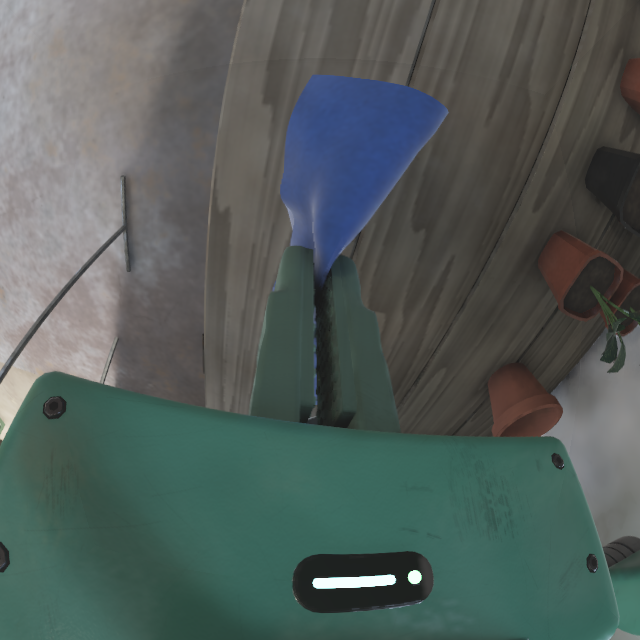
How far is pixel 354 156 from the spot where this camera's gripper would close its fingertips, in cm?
5.3

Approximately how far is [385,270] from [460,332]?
148 mm

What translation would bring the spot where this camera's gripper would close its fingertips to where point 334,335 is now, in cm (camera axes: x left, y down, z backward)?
(-0.6, 3.4, 5.3)

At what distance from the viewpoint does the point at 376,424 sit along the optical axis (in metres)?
0.068

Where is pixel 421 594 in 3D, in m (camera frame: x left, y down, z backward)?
(-0.013, 0.036, -0.031)

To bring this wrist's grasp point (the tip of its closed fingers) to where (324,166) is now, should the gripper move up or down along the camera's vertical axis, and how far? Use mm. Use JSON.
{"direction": "up", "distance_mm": 22}

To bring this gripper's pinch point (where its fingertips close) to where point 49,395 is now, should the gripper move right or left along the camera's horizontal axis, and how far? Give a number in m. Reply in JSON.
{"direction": "left", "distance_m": 0.039}

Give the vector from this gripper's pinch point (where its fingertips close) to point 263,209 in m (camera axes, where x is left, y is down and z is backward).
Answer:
(0.052, -0.078, -0.164)

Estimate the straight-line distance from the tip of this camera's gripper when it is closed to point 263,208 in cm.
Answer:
18.9

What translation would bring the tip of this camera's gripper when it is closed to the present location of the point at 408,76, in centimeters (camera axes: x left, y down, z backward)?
(-7.8, -17.9, -8.2)

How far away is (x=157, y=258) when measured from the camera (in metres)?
1.289

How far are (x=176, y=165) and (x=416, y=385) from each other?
1.091 metres

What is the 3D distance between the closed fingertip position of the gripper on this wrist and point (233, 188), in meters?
0.194

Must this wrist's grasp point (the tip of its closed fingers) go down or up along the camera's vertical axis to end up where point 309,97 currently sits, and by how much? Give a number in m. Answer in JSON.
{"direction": "up", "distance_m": 0.048}

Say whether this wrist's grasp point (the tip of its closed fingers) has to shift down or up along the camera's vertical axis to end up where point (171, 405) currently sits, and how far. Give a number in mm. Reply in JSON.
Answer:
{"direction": "down", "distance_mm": 42}

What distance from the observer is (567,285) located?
0.910 feet

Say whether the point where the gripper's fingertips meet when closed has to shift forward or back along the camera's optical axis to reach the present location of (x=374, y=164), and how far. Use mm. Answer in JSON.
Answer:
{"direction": "back", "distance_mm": 47}

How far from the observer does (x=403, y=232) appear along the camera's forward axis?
32.5 centimetres

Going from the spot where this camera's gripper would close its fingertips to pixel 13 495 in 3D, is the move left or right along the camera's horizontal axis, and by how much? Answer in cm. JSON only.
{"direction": "left", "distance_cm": 3.8}

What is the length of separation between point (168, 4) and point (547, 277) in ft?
4.192
